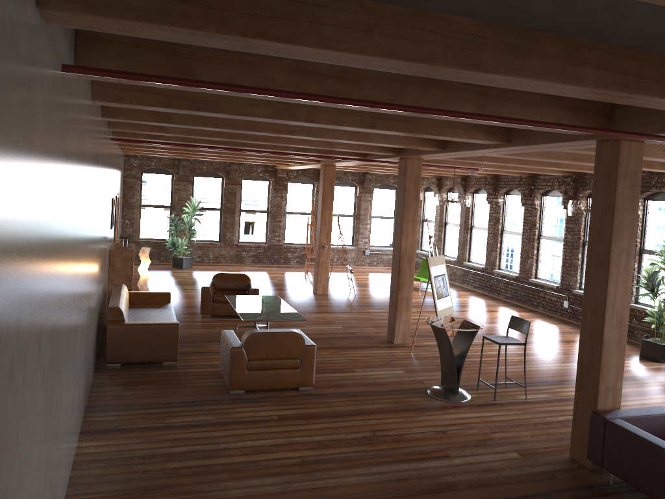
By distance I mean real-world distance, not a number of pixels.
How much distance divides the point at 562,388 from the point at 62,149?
696cm

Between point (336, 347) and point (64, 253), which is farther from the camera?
point (336, 347)

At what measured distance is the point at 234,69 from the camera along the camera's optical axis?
13.4ft

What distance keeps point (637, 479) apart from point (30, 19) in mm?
5325

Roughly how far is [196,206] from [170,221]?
88cm

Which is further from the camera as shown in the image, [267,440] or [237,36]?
[267,440]

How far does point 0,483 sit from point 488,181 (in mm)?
14182

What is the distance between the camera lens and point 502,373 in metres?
8.26

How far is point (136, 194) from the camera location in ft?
55.3

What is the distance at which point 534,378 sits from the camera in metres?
8.13

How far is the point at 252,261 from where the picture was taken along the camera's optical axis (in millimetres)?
18069

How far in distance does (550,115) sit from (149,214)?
1424 centimetres

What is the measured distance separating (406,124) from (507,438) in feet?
11.3

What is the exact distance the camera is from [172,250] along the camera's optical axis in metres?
17.3

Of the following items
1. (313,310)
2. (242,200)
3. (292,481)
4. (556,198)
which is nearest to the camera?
(292,481)

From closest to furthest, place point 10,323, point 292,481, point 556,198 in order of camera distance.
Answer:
point 10,323, point 292,481, point 556,198

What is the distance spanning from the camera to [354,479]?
4926 mm

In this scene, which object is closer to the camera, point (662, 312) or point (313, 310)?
point (662, 312)

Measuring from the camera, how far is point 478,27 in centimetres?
302

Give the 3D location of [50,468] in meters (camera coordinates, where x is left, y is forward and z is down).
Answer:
(1.72, 3.51, 1.50)

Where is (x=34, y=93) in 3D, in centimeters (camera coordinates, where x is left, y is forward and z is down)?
(126, 243, -55)

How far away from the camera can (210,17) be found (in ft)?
8.50

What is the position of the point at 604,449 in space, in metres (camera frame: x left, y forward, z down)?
(-2.41, 5.08, 2.00)
